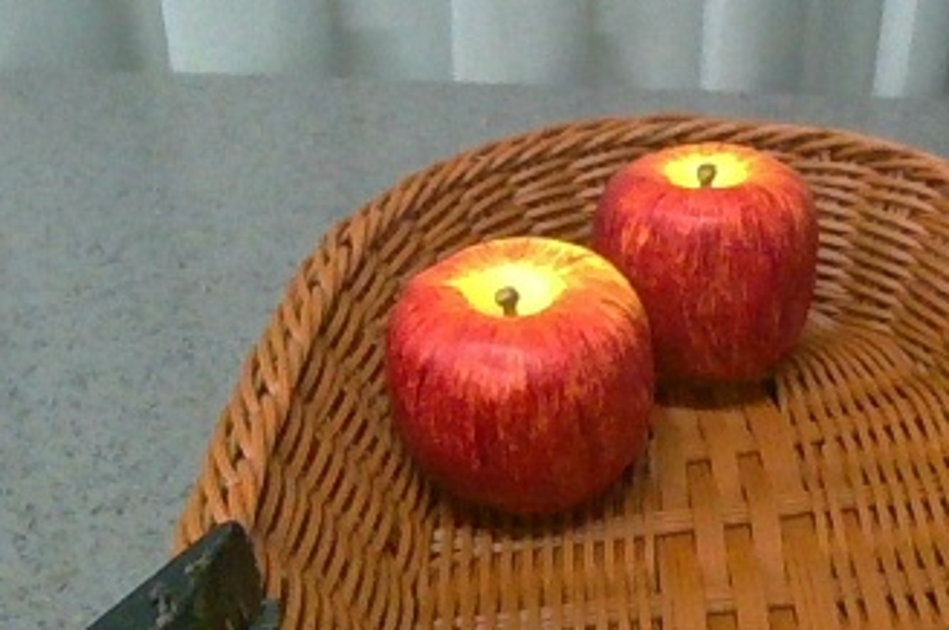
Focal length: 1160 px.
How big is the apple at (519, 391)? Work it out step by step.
True size ≈ 7.3 cm
Edges: (519, 238), (519, 512)
Apparent size = 512 - 238 = 274 px
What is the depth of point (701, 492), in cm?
32.3
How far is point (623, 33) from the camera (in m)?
0.691
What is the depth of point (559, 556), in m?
0.300
